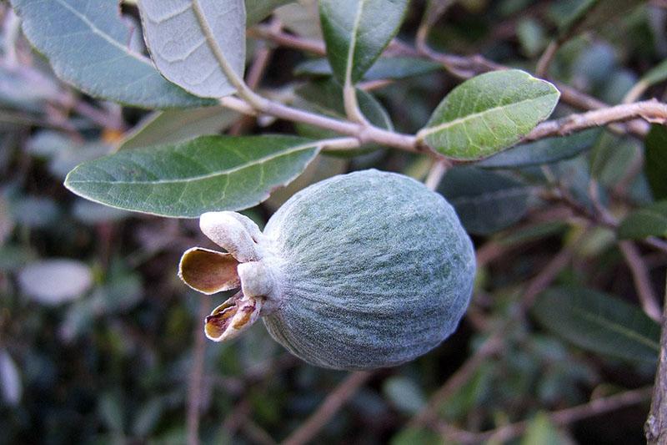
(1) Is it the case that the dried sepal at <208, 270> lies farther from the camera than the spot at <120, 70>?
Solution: no
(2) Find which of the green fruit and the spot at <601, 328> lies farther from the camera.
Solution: spot at <601, 328>
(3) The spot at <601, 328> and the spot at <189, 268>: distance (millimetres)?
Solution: 127
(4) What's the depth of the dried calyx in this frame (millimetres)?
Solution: 171
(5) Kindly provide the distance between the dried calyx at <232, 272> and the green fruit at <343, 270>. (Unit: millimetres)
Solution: 21
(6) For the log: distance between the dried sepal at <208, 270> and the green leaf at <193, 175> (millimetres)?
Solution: 31
